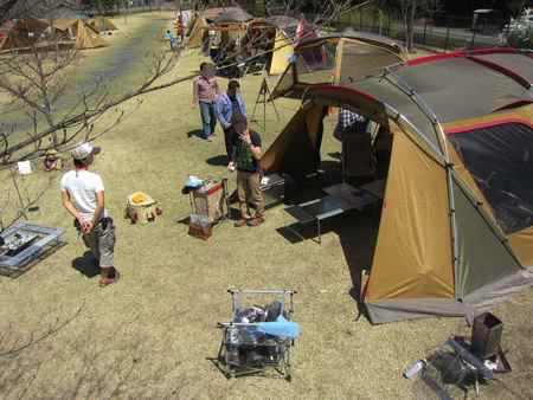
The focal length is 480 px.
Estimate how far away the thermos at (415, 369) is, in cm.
462.5
